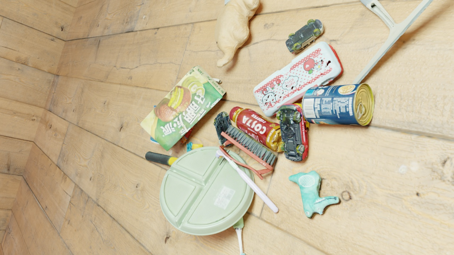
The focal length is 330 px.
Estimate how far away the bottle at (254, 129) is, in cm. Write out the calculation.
Edge pixels: (230, 110), (283, 144)
True span ~ 14.8 cm
Span in pixels = sqrt((283 - 230)**2 + (144 - 110)**2) = 63 px
Distance from the camera = focal length * true span / span in pixels = 330 * 14.8 / 63 = 77.5 cm
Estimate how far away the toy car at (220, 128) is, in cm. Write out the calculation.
Edge pixels: (218, 113), (226, 140)
True span ~ 7.2 cm
Span in pixels = sqrt((226 - 218)**2 + (140 - 113)**2) = 28 px
Distance from the camera = focal length * true span / span in pixels = 330 * 7.2 / 28 = 84.9 cm
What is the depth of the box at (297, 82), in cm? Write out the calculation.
Edge pixels: (259, 105), (336, 53)
True span ~ 20.3 cm
Span in pixels = sqrt((336 - 259)**2 + (105 - 53)**2) = 93 px
Distance from the camera = focal length * true span / span in pixels = 330 * 20.3 / 93 = 72.0 cm
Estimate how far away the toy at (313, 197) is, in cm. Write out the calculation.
Edge pixels: (302, 172), (321, 214)
True span ~ 9.1 cm
Span in pixels = sqrt((321 - 302)**2 + (214 - 172)**2) = 46 px
Distance from the camera = focal length * true span / span in pixels = 330 * 9.1 / 46 = 65.3 cm
